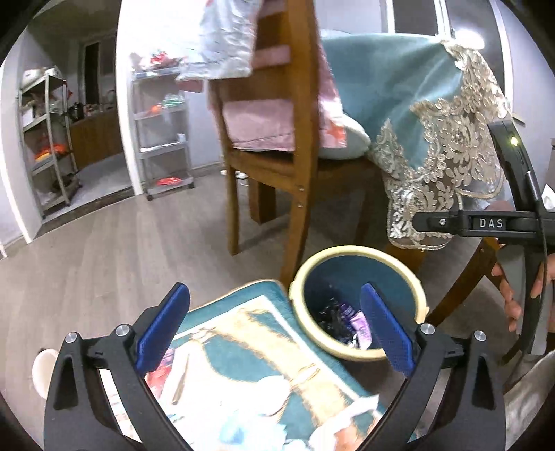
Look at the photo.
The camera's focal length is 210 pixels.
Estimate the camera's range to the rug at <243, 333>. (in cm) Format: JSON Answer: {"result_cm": 31.7}
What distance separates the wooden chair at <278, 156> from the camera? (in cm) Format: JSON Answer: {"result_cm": 50.3}
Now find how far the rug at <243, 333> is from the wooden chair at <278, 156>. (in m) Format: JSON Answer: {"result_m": 0.397}
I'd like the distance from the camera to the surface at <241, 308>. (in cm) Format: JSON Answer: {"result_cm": 35.5}
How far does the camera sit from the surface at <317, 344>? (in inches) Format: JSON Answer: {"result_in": 11.6}
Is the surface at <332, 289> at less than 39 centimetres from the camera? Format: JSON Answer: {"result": false}
